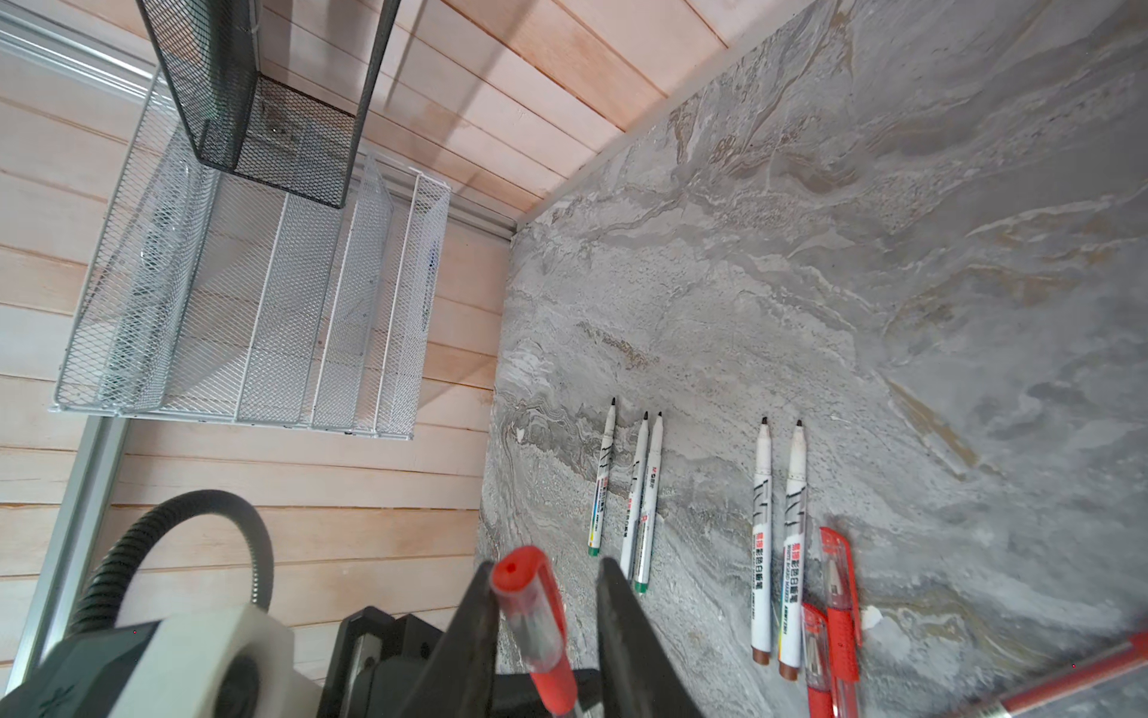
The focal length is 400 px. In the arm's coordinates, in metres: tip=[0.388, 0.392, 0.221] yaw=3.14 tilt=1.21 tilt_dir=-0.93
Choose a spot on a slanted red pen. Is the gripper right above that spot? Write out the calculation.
Slanted red pen: at (536, 624)
Where the gripper would land: (909, 559)
Offset right in the image ≈ 0.015 m, ignoring height (the point only appears left of the landing spot because of the viewpoint)
Offset up in the image ≈ -0.004 m
Image right, in the arm's axes = (cos(yaw), sin(yaw)) = (cos(3.14), sin(3.14)) = (-1.000, 0.002)
Image up, in the arm's axes = (-sin(yaw), cos(yaw)) = (-0.002, -1.000)
Move = offset right × image right + offset up × image up = 0.015 × (-1.000, 0.002) + (-0.004) × (-0.002, -1.000) = (-0.015, 0.004) m
Goal = tip + move = (0.388, 0.392) + (-0.015, 0.004) = (0.373, 0.396) m
Distance to move = √((-0.015)² + 0.004²) = 0.016 m
Lined up (within 0.02 m)? 0.016 < 0.02, so yes
